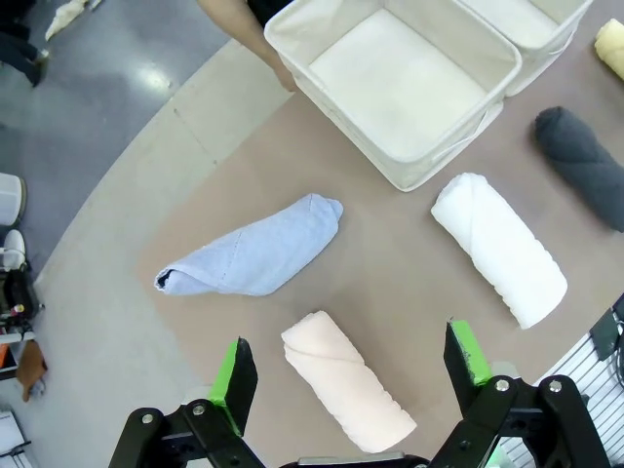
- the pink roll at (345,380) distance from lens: 43.3 centimeters
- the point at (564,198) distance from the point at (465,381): 47.3 centimeters
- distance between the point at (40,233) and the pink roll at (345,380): 250.4 centimeters
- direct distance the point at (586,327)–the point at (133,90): 226.3 centimeters
